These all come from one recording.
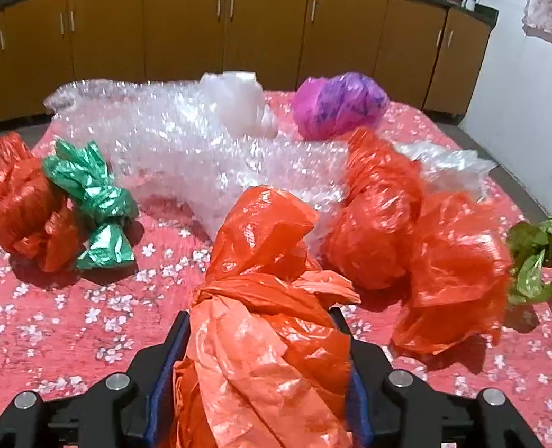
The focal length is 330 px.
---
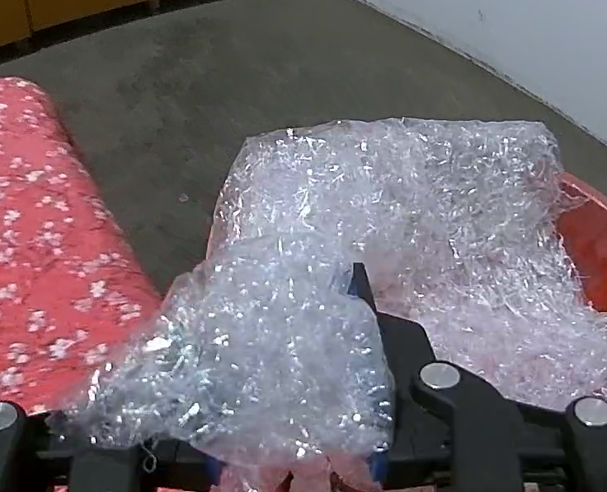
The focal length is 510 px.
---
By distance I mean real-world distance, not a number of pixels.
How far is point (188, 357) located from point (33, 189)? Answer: I'd say 10.8 inches.
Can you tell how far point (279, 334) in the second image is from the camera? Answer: About 3.4 inches from the camera.
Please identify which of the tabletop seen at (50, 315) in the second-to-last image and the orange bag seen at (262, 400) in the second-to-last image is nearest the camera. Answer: The closer one is the orange bag.
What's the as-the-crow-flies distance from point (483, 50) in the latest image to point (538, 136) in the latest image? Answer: Roughly 57.1 inches in a straight line.
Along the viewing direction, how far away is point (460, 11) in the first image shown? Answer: Estimated at 51.5 inches.
